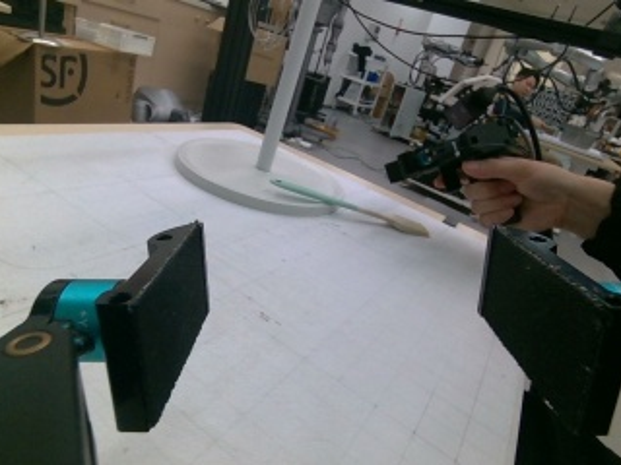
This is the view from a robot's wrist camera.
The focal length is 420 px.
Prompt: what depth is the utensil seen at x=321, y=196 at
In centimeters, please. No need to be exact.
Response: 48

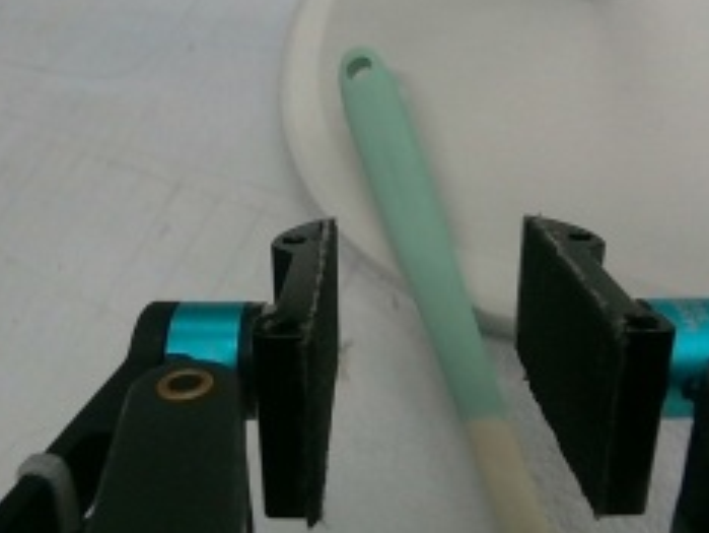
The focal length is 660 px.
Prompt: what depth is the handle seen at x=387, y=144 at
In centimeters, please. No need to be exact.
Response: 17

